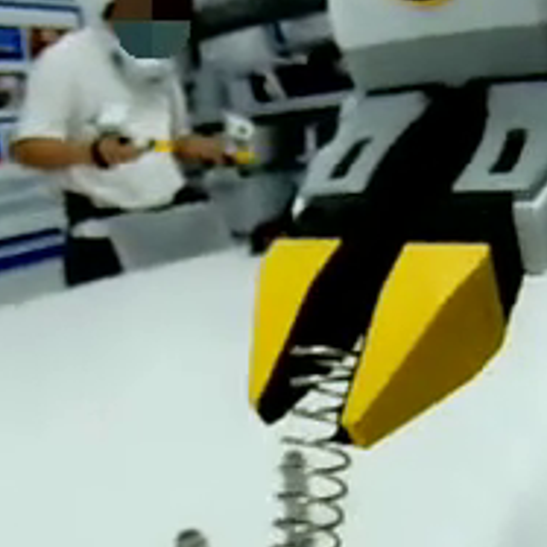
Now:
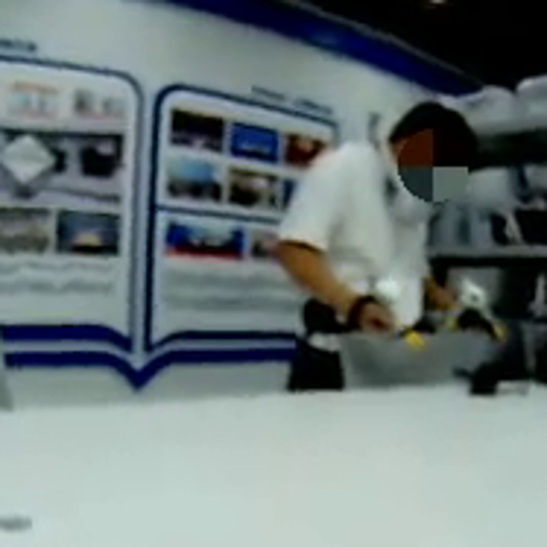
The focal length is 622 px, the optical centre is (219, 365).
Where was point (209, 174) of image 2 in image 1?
out of view
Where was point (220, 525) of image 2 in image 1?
[12, 447]
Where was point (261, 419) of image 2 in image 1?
[41, 322]
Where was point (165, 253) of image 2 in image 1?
out of view
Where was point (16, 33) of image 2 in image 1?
out of view
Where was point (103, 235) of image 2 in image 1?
out of view
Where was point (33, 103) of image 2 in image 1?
out of view
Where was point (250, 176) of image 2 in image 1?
out of view
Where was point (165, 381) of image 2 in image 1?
out of view
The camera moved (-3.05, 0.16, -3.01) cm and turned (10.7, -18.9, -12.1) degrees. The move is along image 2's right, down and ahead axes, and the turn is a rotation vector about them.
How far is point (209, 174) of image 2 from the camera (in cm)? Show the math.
Same point in image 1: out of view, so can't triangulate
Estimated depth: about 251.9 cm
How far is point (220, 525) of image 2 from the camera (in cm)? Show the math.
Same point in image 1: (12, 447)
Lens distortion: too large to triangulate
Estimated depth: about 57.2 cm
